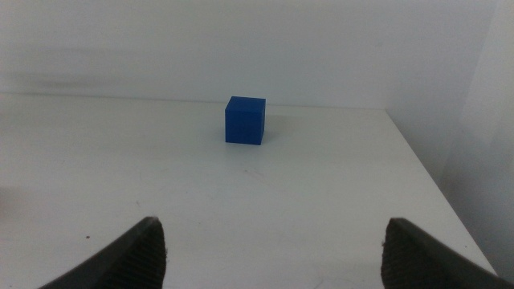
Is the blue cube leftward or rightward of the gripper? -> left
would 600 millimeters of forward travel leave the gripper short of the blue cube
Write 1 for yes and 0 for no. -> 0
